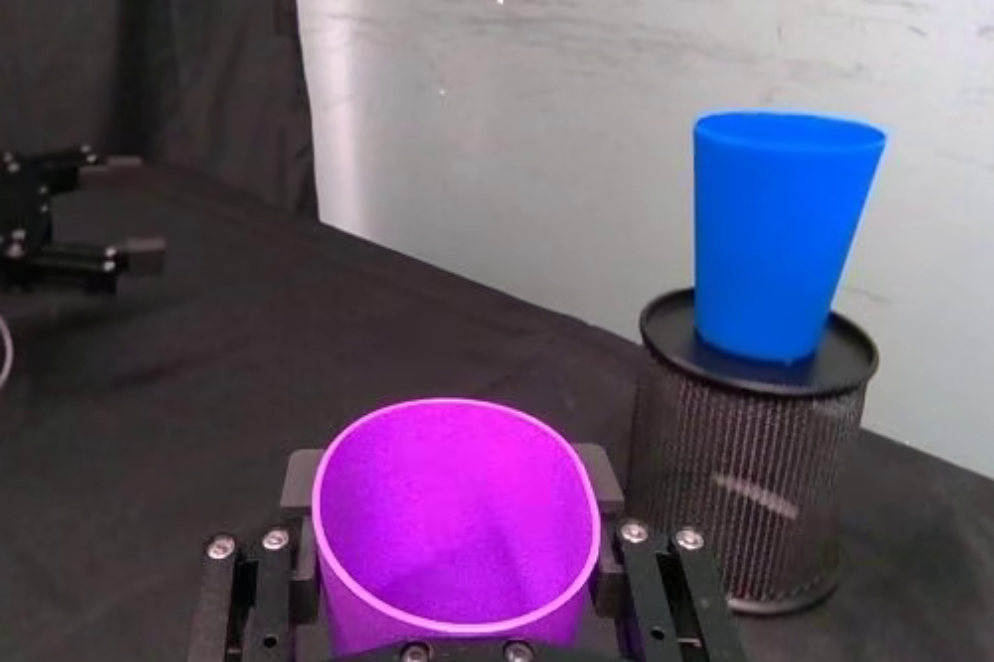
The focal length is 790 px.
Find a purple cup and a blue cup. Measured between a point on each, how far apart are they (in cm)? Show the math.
Purple cup: pixel (456, 511), depth ≈ 16.7 cm
Blue cup: pixel (782, 177), depth ≈ 25.5 cm
Difference across the image ≈ 13.7 cm
Depth difference = 25.5 − 16.7 = 8.8 cm
Total distance = √(difference across the image² + depth difference²) = √(13.7² + 8.8²) = 16.3 cm
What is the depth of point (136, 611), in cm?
29.5
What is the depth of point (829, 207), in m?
0.26
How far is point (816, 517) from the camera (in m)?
0.28
